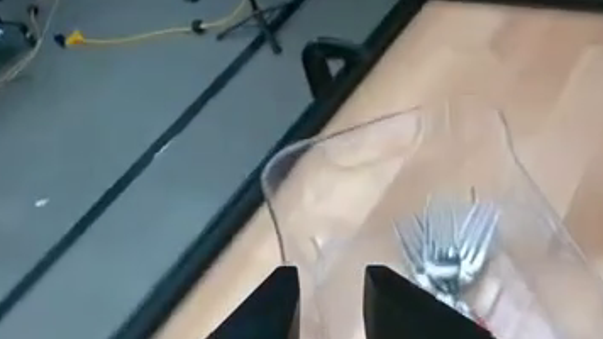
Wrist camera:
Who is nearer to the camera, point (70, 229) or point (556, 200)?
Going with point (556, 200).

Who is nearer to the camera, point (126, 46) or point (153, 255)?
Going with point (153, 255).

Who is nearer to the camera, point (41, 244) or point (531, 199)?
Going with point (531, 199).

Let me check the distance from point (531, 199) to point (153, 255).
It's about 1.41 meters.

